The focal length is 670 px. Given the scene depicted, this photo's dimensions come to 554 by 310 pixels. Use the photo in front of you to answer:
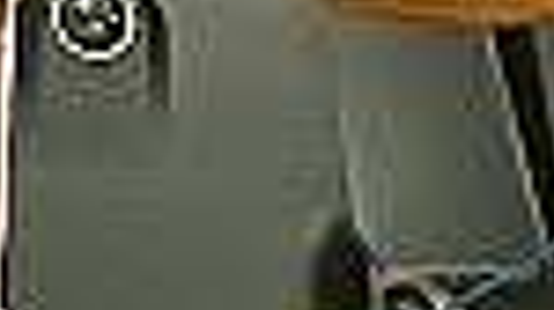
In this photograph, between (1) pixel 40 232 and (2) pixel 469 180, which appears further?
(2) pixel 469 180

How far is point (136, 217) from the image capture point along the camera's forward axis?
0.43 meters

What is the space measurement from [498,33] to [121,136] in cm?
36.5

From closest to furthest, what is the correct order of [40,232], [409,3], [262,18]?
[40,232], [262,18], [409,3]

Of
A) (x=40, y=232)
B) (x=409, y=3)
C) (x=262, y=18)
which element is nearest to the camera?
(x=40, y=232)

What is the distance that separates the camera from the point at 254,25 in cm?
50.1

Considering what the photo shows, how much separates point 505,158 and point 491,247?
3.32 inches

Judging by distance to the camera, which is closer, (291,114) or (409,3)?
(291,114)

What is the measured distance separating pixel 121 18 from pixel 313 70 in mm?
138

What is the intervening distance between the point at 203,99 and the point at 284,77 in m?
0.06

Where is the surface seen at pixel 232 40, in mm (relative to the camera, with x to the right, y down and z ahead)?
(-31, -81, 492)

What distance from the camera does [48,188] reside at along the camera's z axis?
42.3 cm

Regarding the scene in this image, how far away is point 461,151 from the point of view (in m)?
0.56

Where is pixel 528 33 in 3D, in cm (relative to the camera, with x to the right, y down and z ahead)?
(22.1, -10.7, 59.2)

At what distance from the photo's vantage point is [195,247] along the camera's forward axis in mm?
431

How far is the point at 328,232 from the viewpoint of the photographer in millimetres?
455

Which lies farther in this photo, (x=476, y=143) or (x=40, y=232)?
(x=476, y=143)

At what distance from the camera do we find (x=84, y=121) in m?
0.44

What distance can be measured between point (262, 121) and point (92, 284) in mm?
159

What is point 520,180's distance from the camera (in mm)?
572

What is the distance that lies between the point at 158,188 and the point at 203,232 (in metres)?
0.04

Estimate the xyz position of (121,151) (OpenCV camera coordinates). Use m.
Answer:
(-0.100, -0.002, 0.443)

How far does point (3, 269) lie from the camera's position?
40.1 cm
